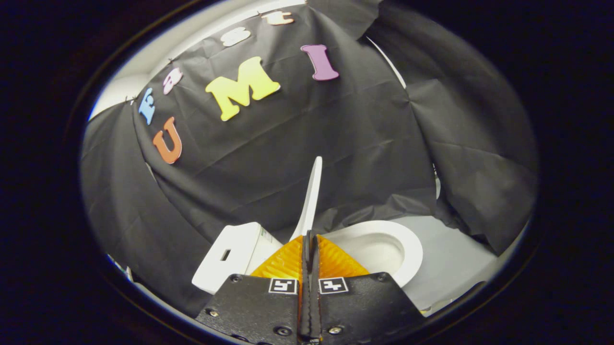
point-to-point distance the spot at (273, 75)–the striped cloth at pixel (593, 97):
No striped cloth visible.
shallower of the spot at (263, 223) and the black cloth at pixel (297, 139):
The black cloth at pixel (297, 139).
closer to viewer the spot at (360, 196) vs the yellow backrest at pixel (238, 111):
Not visible.
